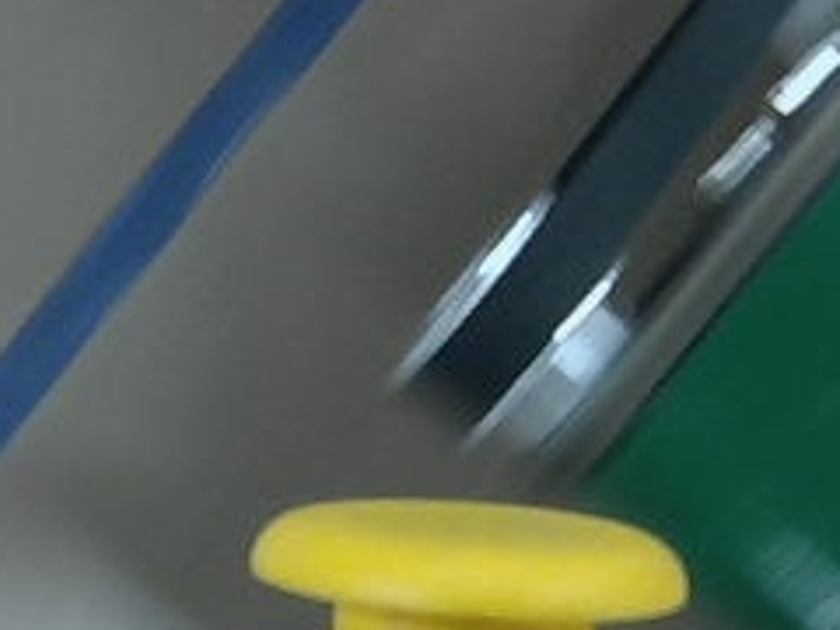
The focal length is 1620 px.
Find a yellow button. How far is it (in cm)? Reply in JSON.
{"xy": [449, 593], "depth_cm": 14.1}
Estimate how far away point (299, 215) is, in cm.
28.5
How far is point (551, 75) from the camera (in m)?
0.288
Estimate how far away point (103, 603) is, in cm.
28.3
